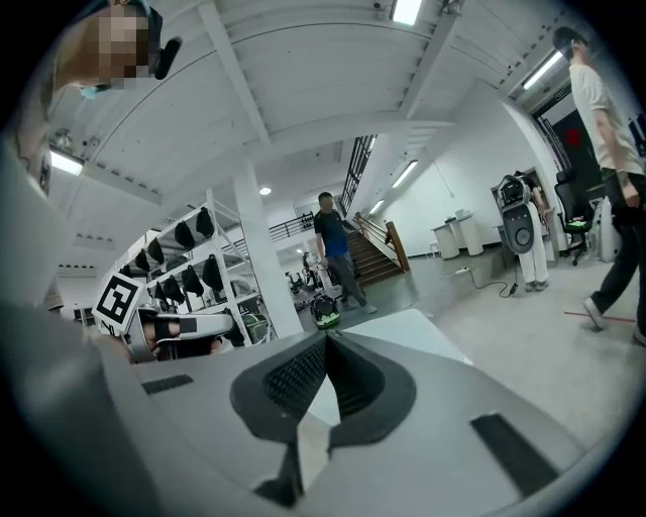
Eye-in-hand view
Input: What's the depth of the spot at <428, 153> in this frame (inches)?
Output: 109.3 in
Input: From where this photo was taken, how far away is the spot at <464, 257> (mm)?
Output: 2459 mm
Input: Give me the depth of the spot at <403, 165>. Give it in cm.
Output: 340.9 cm
